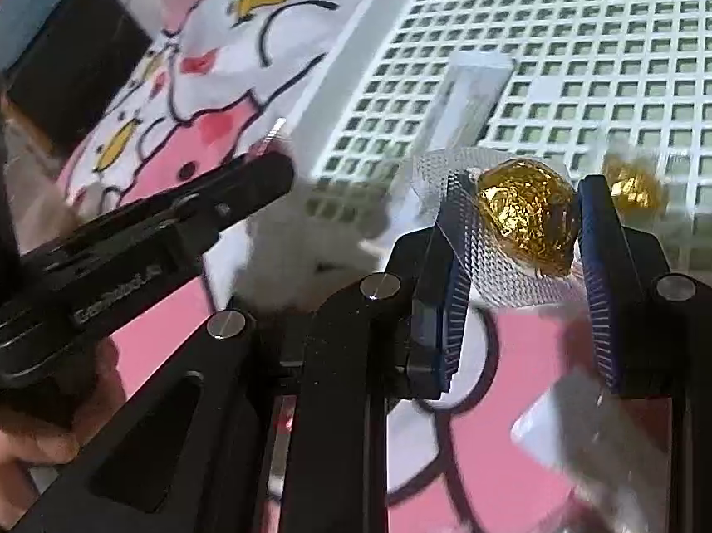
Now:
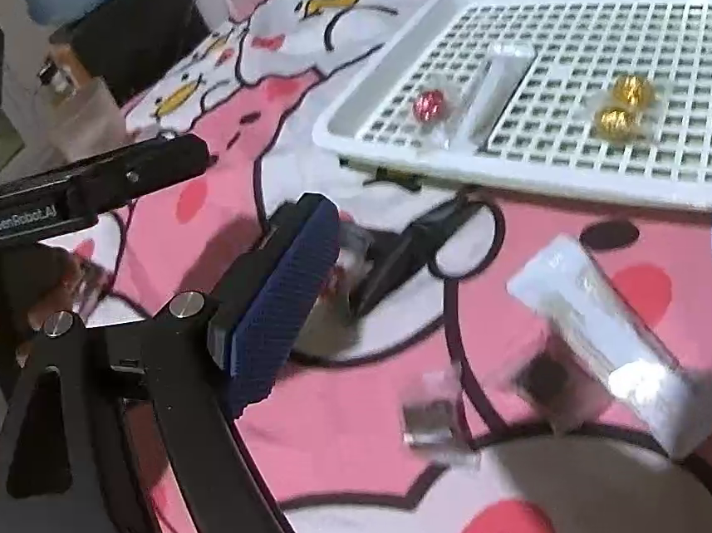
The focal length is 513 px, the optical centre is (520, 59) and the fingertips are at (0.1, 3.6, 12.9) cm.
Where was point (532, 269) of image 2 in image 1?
[543, 412]
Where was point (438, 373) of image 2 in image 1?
[444, 531]
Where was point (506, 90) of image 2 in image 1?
[476, 122]
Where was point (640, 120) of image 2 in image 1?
[666, 168]
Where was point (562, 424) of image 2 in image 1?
out of view
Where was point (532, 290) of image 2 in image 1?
[547, 442]
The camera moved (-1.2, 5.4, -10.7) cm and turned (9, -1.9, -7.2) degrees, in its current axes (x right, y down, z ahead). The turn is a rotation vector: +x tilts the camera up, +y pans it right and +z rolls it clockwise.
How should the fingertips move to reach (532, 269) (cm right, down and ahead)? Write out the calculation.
Same point in image 1: (543, 412)
Lens distortion: too large to triangulate
Depth ~ 24.8 cm
Right of the camera ~ 0.6 cm
Down from the camera ~ 10.8 cm
From the fingertips = (right, down, depth) - fingertips = (0.6, 10.8, 24.8) - (0.1, 3.6, 12.9) = (0.5, 7.2, 11.9) cm
Between the fingers? no
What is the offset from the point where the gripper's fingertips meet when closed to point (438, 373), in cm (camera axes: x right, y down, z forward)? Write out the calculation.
Same point in image 1: (444, 531)
Lens distortion: too large to triangulate
Depth ~ 22.0 cm
Right of the camera ~ -4.1 cm
Down from the camera ~ 15.8 cm
From the fingertips = (right, down, depth) - fingertips = (-4.1, 15.8, 22.0) - (0.1, 3.6, 12.9) = (-4.2, 12.2, 9.1) cm
Between the fingers? no
